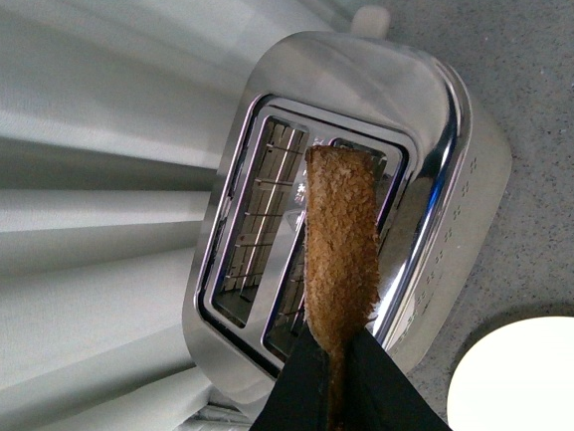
> How far from the spot at <210, 222> is the bread near <341, 235> in centimeters? Number only.
20.4
> the spot at <411, 271> or the bread near <341, 235> nearer to camera
bread near <341, 235>
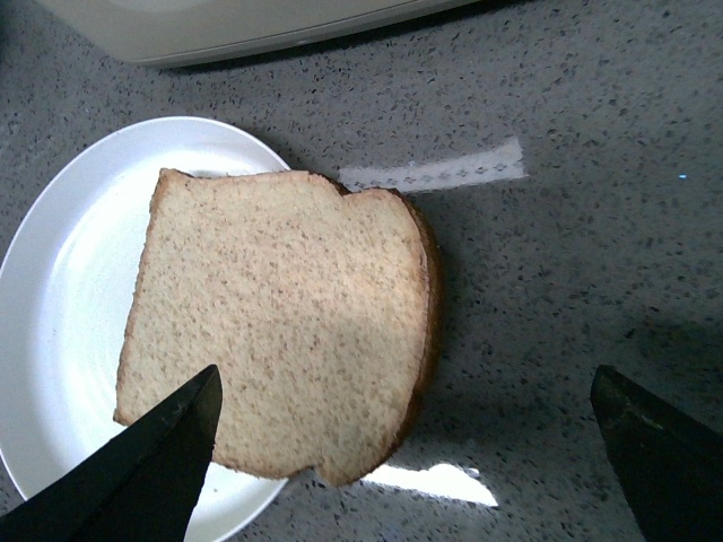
> How far from the spot at <90, 390> is the bread near <284, 328> in centimeters? Number only.
12.5
> the bread near <284, 328> or the spot at <63, 323> nearer to camera
bread near <284, 328>
